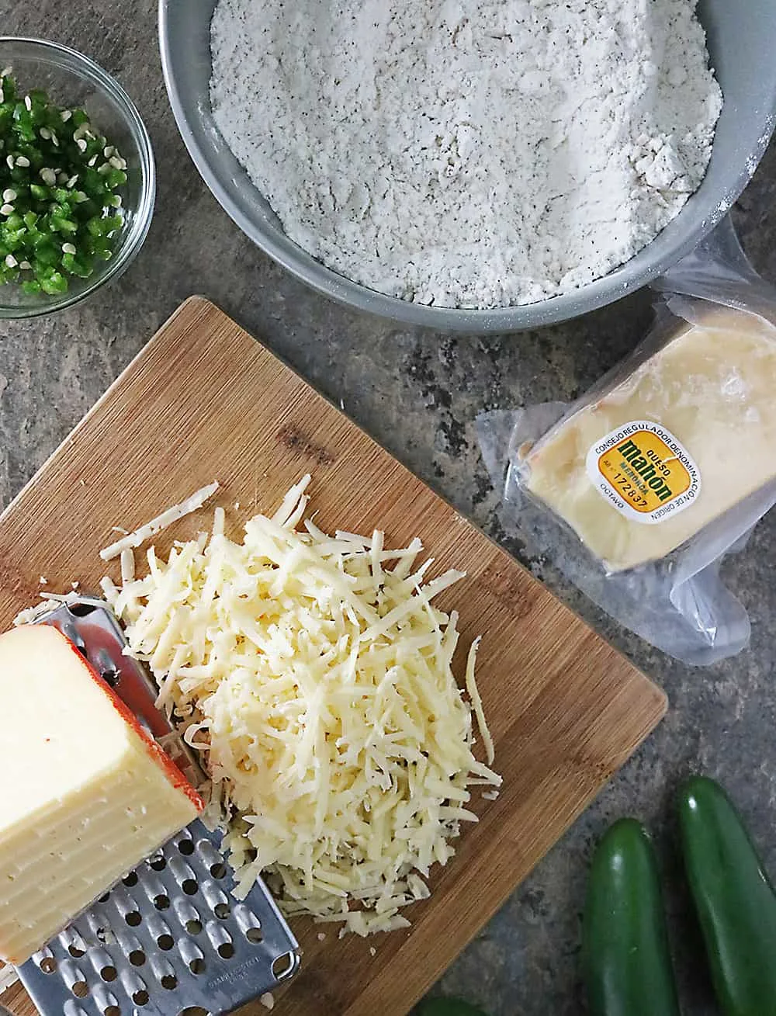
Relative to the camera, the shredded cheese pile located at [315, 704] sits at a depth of 18 in.
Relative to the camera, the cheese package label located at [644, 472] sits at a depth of 20 in.
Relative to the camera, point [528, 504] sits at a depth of 21 in.
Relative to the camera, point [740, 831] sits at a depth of 21 in.
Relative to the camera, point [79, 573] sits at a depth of 20 in.
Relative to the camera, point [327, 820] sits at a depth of 19 in.
